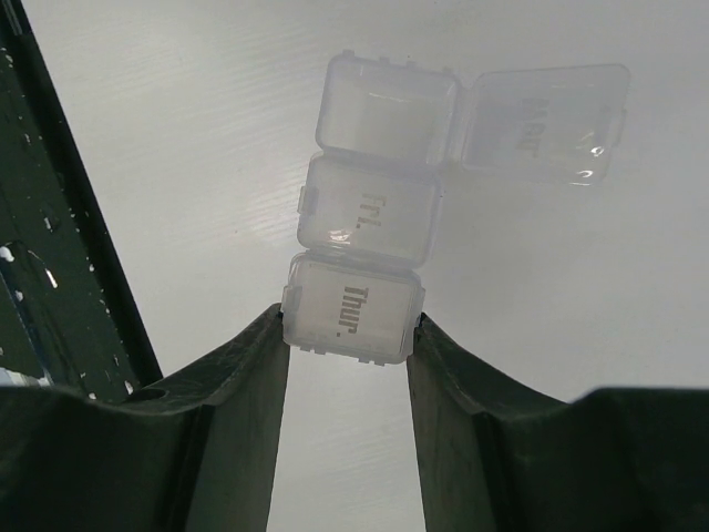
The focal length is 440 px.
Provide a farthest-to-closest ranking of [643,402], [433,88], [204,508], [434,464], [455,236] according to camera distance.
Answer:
[455,236]
[433,88]
[434,464]
[204,508]
[643,402]

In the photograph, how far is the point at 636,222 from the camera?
0.902 feet

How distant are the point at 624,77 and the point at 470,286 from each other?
156mm

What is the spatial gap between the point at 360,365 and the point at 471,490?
9.26 inches

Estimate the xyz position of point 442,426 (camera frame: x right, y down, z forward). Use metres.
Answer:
(0.017, 0.032, 0.086)

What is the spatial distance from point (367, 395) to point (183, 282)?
148 millimetres

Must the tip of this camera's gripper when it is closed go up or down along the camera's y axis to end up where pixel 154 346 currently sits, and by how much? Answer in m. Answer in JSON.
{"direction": "down", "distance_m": 0.038}

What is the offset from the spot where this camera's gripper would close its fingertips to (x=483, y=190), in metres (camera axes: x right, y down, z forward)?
(0.083, -0.066, 0.125)

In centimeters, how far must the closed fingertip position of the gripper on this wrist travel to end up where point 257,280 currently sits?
15.4

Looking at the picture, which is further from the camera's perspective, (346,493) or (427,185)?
(346,493)

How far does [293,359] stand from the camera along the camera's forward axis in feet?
0.98

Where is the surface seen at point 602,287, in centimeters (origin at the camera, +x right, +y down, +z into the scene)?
(16.2, 1.5, 28.4)

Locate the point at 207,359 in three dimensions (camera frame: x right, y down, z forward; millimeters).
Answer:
(-33, 21, 97)

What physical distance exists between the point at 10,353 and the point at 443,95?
339 millimetres

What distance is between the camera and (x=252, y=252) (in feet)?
0.94

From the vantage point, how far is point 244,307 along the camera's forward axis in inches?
11.57

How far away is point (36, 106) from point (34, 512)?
0.32m

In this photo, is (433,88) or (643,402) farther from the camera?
(433,88)

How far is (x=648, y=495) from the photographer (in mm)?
31

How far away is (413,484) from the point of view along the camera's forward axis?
0.32m

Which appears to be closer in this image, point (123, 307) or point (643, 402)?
point (643, 402)

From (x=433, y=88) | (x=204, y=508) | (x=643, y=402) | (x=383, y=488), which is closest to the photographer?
(x=643, y=402)

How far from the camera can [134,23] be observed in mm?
261

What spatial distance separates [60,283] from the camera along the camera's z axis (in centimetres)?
29.4

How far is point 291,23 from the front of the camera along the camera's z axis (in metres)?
0.26

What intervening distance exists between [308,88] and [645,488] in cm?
27.0

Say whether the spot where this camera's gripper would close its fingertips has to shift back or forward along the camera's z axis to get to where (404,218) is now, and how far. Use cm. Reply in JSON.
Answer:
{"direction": "back", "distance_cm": 2.3}
